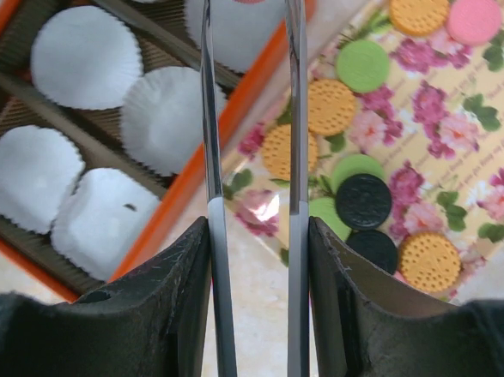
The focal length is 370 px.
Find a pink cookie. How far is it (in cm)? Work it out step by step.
Position in the image: (476, 13)
Edge pixels: (448, 19), (501, 19)
Apparent size = 501 − 448 = 53 px
True size ≈ 4.4 cm
Depth = focal length × true size / apparent size = 370 × 4.4 / 53 = 30.7 cm
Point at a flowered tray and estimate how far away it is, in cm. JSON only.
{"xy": [473, 171], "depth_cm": 31.1}
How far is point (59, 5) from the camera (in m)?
0.326
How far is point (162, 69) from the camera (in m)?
0.321
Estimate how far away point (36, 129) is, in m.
0.333
